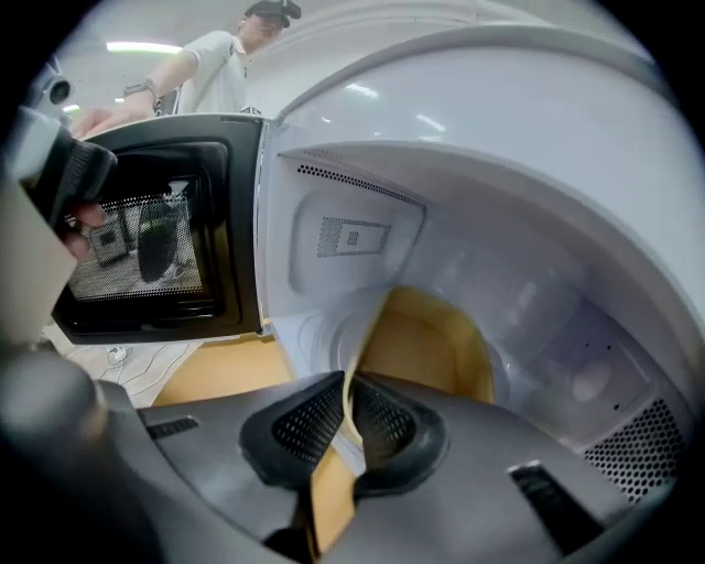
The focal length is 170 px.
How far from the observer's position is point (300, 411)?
0.07 meters

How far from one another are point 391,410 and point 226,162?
194 millimetres

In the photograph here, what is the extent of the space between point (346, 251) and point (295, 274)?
3.26 inches

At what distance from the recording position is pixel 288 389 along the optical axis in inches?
3.02

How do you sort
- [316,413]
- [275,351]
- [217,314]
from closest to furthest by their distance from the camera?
[316,413] < [217,314] < [275,351]

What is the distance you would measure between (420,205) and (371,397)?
0.832 feet

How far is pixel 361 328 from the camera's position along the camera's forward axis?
0.672 ft

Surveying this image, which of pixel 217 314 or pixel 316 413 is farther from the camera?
pixel 217 314

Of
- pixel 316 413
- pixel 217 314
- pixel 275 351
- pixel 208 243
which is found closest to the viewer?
pixel 316 413

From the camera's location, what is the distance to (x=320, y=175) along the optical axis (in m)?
0.13

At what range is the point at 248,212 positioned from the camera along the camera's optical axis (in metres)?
0.12

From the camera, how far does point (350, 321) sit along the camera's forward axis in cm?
21.5

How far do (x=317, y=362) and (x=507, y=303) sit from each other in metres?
0.25

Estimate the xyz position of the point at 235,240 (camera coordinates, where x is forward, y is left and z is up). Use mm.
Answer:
(130, 106, 40)

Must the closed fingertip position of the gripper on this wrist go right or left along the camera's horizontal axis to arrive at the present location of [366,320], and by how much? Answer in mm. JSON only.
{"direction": "right", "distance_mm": 25}

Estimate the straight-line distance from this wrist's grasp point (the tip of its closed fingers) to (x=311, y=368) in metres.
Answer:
0.07

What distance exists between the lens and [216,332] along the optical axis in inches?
6.67

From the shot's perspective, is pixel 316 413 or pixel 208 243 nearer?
pixel 316 413

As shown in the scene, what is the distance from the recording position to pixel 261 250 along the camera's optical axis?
0.14 metres

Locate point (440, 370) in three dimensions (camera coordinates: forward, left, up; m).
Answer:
(0.147, -0.089, -0.087)

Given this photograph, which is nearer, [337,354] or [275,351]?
[337,354]

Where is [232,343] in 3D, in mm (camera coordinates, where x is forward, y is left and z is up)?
(188, 160, -77)

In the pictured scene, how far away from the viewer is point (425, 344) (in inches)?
6.36

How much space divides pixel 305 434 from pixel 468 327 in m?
0.18

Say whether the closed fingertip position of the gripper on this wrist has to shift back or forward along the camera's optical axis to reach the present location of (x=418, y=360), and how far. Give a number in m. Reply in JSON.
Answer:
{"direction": "forward", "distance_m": 0.044}

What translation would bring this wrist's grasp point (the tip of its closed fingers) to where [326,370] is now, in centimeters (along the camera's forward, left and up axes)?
(4.8, 1.9, -3.2)

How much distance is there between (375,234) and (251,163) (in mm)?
183
